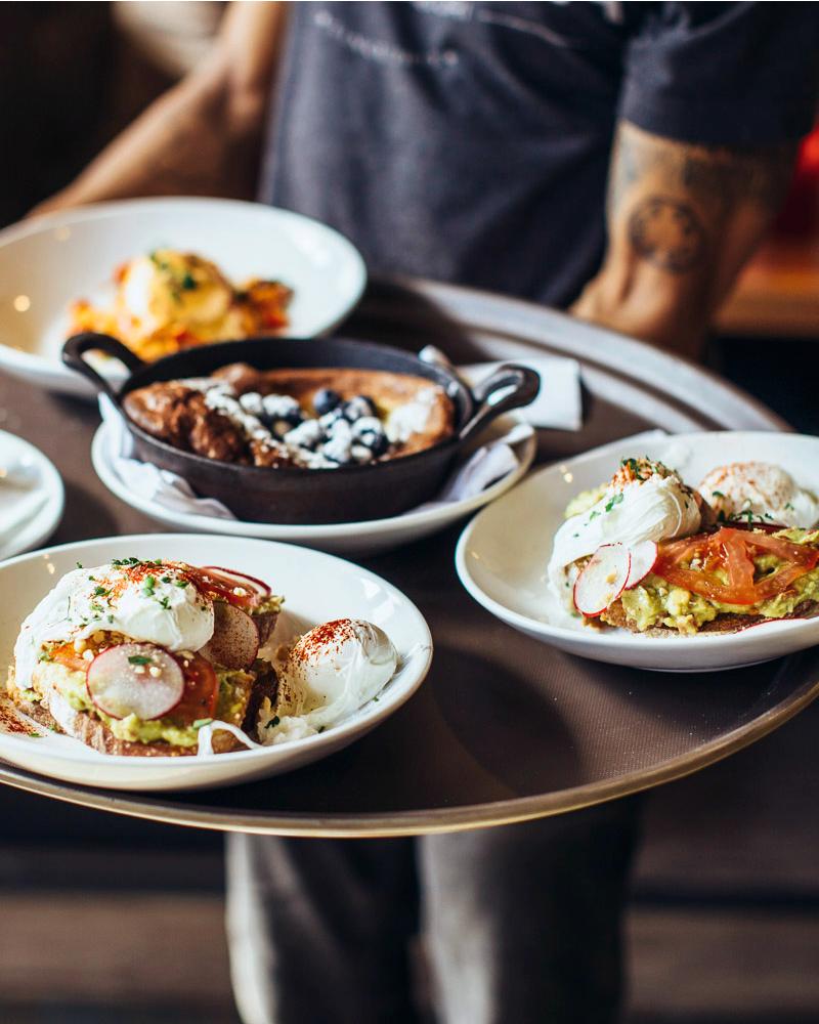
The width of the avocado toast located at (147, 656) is 12.3 centimeters.
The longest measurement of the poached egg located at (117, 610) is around 9.0 centimeters.
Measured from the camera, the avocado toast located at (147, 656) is 83.1 centimeters away.
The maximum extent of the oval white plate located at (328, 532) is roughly 22.7 centimeters.
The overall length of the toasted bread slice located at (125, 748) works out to 11.5 centimeters.
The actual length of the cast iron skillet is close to 26.2 centimeters.
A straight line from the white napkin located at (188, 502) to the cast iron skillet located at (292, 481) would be 6.3 centimeters long.
